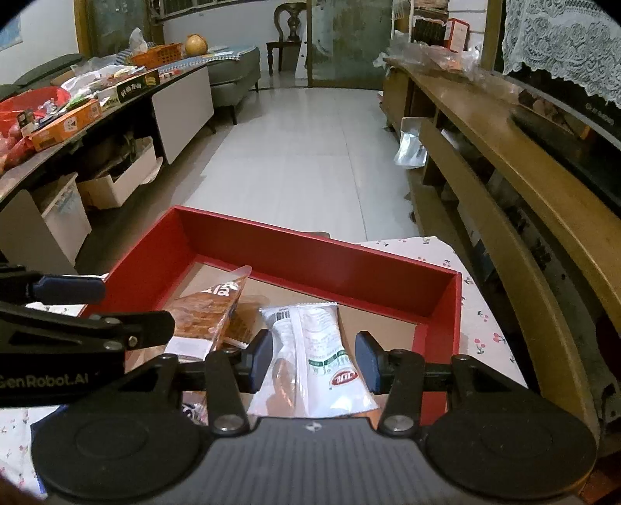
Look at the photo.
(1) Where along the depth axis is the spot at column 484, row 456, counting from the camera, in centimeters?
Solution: 3.9 centimeters
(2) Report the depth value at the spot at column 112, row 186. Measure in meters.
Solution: 0.609 meters
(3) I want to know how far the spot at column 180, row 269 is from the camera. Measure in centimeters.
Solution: 29.8 centimeters
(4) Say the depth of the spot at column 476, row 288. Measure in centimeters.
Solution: 28.9 centimeters
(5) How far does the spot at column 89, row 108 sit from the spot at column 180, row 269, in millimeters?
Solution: 537 millimeters
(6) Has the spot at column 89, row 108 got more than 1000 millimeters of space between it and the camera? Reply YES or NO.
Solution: NO
